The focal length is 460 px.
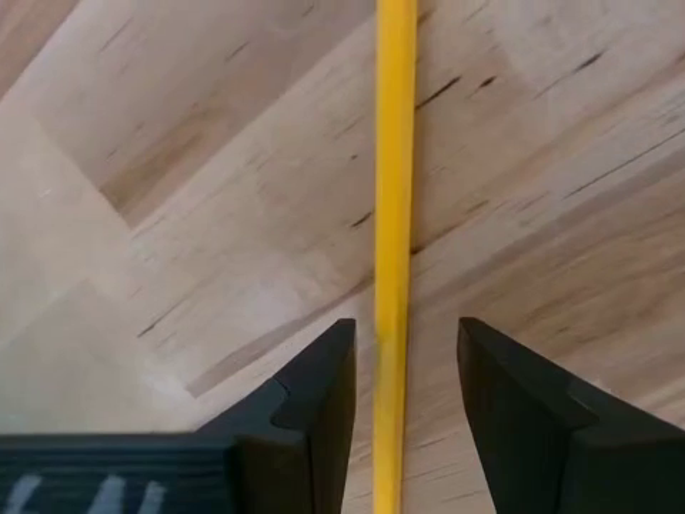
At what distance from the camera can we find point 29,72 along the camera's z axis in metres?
0.117

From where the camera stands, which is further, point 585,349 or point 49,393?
point 49,393

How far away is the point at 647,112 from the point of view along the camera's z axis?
88mm

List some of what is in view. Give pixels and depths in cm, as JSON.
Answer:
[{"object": "yellow pencil", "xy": [396, 187], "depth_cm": 10.1}]

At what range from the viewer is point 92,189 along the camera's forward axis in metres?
0.124

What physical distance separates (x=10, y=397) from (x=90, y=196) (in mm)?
83

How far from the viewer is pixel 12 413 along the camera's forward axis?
160 millimetres

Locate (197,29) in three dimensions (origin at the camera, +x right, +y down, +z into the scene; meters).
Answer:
(-0.032, -0.050, 0.104)

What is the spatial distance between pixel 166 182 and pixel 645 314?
0.118 metres

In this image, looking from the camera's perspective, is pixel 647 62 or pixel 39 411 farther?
pixel 39 411

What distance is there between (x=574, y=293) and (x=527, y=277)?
11mm

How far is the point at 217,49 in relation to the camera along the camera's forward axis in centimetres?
10.4

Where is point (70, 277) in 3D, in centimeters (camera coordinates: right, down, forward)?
(-7.7, 0.6, 13.5)

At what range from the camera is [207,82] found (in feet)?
0.352

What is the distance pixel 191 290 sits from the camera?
12.7 centimetres

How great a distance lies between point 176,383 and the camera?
0.456 ft

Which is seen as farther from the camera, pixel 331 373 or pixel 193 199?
pixel 193 199

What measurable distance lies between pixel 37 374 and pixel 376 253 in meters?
0.120
